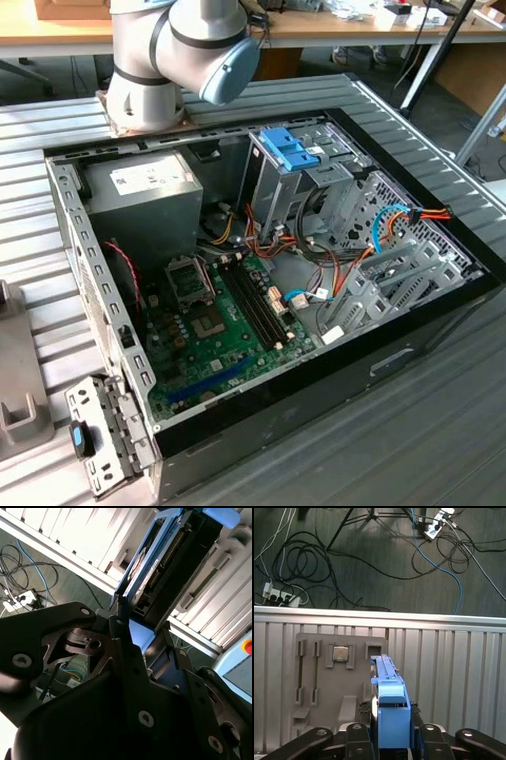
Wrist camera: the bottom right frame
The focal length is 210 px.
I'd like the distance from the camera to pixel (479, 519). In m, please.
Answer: Approx. 1.356 meters.
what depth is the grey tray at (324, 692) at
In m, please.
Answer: Approx. 0.479 meters.
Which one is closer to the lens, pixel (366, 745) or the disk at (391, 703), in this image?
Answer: Pixel (366, 745).
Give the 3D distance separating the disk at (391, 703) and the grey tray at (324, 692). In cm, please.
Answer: Approx. 38.0 centimeters.
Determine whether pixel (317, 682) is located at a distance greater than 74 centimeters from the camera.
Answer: No.
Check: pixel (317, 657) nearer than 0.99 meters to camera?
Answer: Yes.
